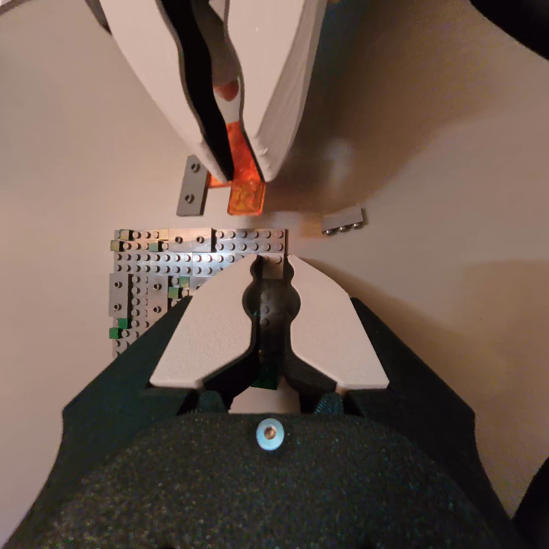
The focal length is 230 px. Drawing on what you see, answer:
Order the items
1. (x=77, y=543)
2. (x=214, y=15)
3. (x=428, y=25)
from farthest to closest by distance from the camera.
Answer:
1. (x=428, y=25)
2. (x=214, y=15)
3. (x=77, y=543)

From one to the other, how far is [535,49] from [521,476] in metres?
0.225

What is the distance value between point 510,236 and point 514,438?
0.358ft

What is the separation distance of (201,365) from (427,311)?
0.128m

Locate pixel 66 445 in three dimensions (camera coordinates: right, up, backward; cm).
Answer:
(-4.5, -3.7, -5.0)

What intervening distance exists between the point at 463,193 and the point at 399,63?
0.277 ft

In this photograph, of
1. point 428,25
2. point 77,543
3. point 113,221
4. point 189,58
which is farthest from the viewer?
point 113,221

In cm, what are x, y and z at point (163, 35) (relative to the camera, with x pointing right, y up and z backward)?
(-3.3, 7.2, -6.9)

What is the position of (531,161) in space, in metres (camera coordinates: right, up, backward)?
(0.135, 0.060, -0.122)

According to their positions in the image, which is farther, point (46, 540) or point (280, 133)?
point (280, 133)

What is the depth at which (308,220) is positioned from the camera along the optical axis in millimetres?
146

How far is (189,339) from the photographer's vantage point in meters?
0.075

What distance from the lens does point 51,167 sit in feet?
0.612

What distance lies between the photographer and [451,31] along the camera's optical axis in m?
0.129

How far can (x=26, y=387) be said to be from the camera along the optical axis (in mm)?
194

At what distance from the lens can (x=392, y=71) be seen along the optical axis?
13.5 centimetres

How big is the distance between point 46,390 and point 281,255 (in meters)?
0.225

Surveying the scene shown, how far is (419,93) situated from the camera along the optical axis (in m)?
0.132

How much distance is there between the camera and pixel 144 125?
0.169 metres

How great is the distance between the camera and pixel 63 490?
44 millimetres

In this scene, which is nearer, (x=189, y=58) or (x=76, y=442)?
(x=76, y=442)

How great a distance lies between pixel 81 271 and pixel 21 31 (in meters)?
0.207
